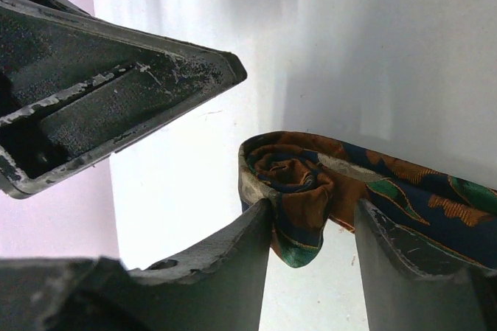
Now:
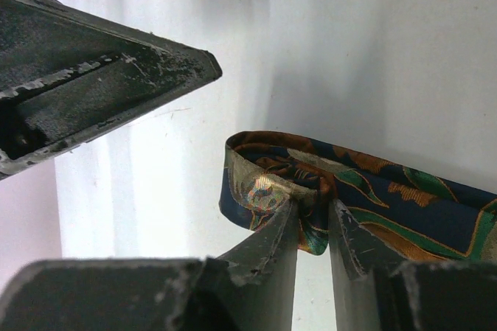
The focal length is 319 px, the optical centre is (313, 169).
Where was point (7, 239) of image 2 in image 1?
[74, 235]
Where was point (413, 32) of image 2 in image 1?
[460, 13]
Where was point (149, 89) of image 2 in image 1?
[165, 99]
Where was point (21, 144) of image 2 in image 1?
[41, 162]
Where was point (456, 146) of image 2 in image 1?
out of view
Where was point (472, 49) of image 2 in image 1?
out of view
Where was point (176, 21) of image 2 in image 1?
[207, 22]
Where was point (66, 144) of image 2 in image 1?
[83, 161]
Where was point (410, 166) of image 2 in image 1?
[457, 176]
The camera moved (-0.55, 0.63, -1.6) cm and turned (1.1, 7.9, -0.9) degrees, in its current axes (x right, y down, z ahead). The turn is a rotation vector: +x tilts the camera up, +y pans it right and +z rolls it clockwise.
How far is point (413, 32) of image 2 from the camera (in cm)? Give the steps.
In image 1: (460, 13)
Lens distortion: small
Without the rotation = (460, 13) rotated by (-1.1, -7.9, 0.9) degrees = (411, 30)
Parallax in x = 411 − 413 = -2 px, too small to triangulate
Estimated depth ≈ 14.0 cm
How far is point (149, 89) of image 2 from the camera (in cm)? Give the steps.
In image 1: (165, 99)
Lens distortion: small
Without the rotation = (165, 99) rotated by (-1.1, -7.9, 0.9) degrees = (110, 97)
Parallax in x = 110 − 149 = -39 px
Pixels from centre = 110 − 313 = -203 px
Depth = (focal length × move right − pixels from centre × move ahead) / parallax = (319 × (-0.55) − (-203) × (-1.6)) / (-39) = (-175.45 − 324.8) / (-39) = -500.25 / (-39) = 12.8 cm
